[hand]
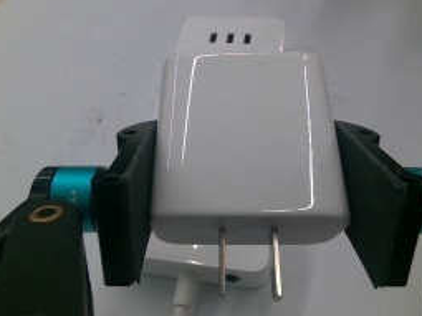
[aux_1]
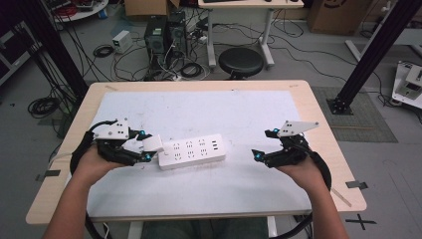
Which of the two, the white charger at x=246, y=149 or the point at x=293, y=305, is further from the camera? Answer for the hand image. point at x=293, y=305
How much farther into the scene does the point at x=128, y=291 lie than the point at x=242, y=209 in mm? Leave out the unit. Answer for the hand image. 133
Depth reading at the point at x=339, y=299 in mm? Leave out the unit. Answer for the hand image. 198
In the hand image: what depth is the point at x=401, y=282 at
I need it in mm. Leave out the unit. 71
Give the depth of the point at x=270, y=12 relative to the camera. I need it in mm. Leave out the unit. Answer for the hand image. 357
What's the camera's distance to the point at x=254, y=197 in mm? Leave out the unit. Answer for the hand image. 78
